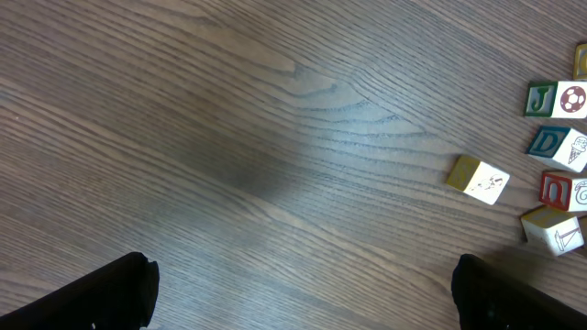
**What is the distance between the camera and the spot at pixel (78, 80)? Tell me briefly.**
Maybe 24.7 cm.

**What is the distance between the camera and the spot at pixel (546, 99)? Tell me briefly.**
Maybe 25.0 cm.

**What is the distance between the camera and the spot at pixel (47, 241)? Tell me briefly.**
Maybe 27.3 cm.

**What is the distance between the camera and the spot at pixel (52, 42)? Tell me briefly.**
Maybe 24.1 cm.

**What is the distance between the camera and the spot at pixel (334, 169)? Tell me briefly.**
Maybe 27.4 cm.

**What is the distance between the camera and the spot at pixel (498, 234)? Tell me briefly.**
Maybe 29.6 cm.

